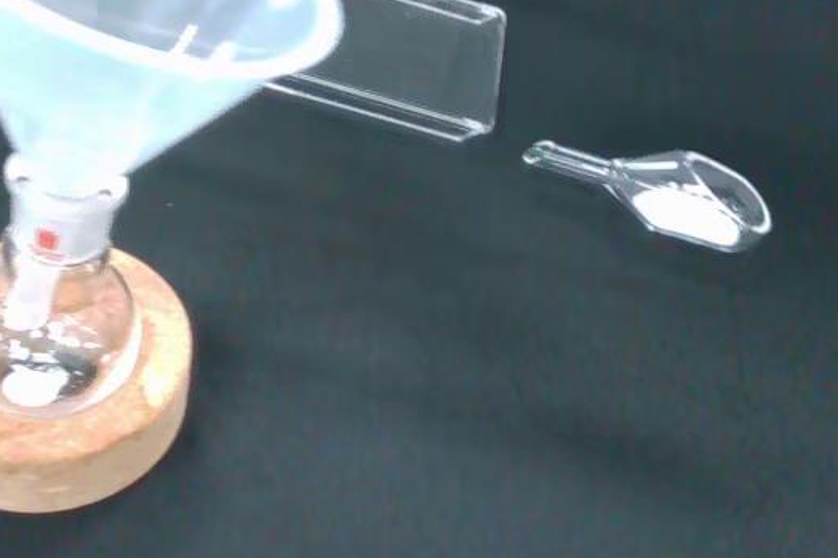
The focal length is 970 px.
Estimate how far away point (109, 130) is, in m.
0.193
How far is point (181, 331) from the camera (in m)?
0.288
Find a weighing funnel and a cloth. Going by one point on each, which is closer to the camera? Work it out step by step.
Weighing funnel: at (670, 200), depth ≈ 41.2 cm
Cloth: at (453, 477), depth ≈ 31.5 cm
Compare the depths: 31.5 < 41.2
Closer to the camera: cloth
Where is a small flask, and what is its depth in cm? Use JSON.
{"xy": [42, 336], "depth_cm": 25.0}
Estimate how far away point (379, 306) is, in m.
0.352
